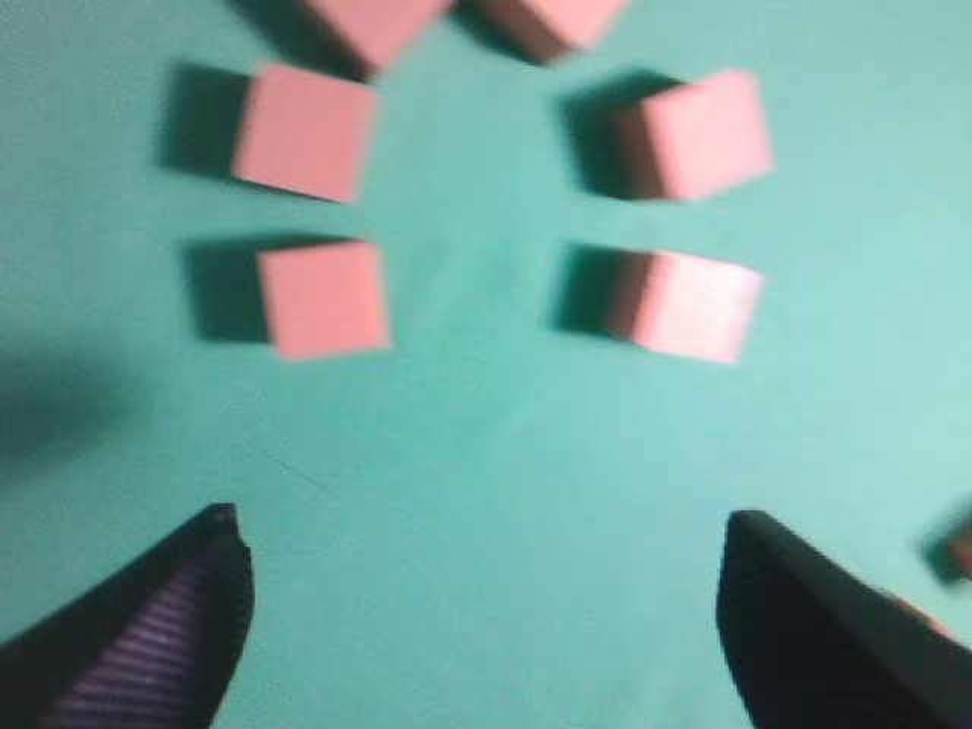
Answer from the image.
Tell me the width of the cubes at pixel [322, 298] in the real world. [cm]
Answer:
3.4 cm or so.
